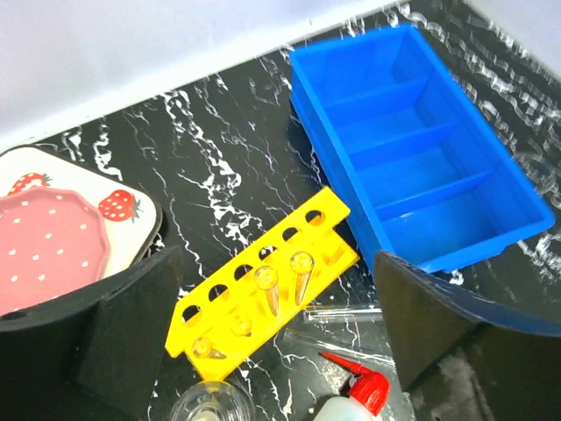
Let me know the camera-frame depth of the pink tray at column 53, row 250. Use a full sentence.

The pink tray at column 53, row 250 sits about 42.6 centimetres away.

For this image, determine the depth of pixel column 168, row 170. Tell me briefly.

Somewhere near 49.4 centimetres.

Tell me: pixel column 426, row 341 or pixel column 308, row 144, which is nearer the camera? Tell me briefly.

Pixel column 426, row 341, I think.

